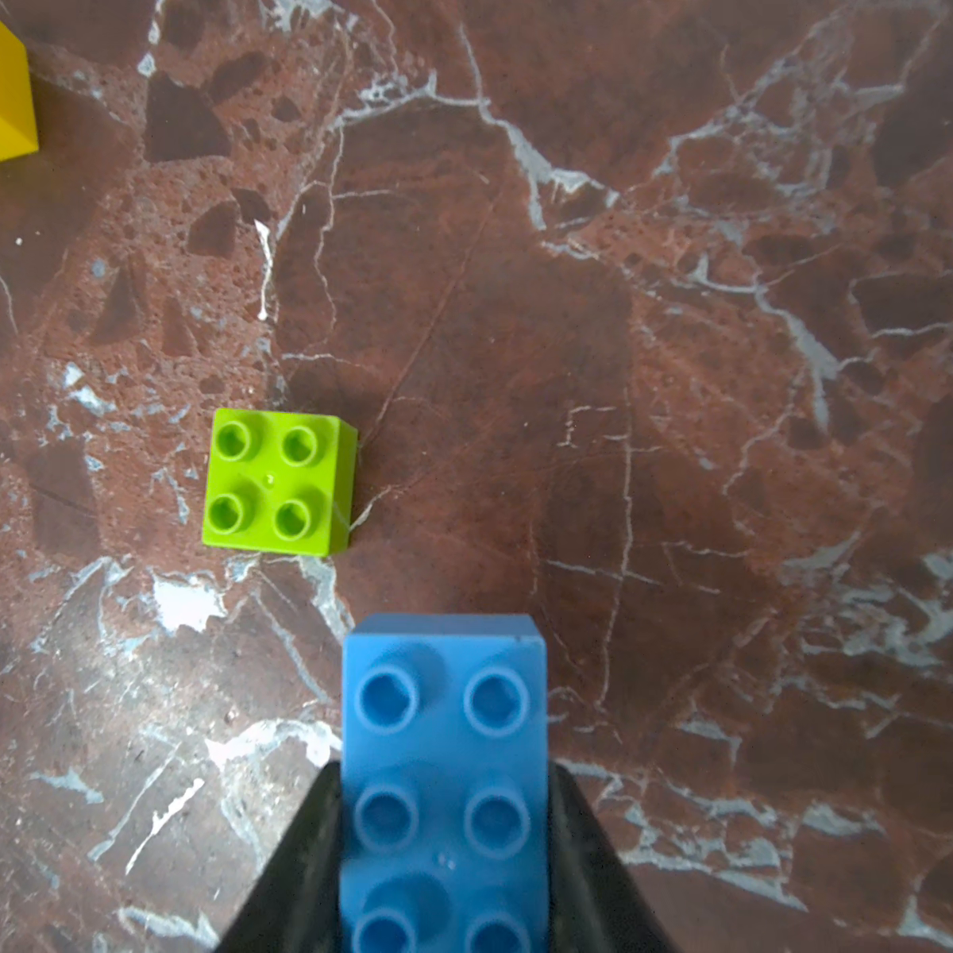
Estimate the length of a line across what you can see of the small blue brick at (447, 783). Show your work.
Actual size ≈ 3.1 cm
Opposite edges: (342, 783), (546, 783)
Apparent size = 546 - 342 = 204 px
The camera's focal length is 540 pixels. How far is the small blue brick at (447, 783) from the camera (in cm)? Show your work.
Depth = focal length × actual size / apparent size = 540 × 3.1 / 204 = 8.2 cm
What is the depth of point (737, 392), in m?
0.141
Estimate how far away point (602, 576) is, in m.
0.141
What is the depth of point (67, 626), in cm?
15.2
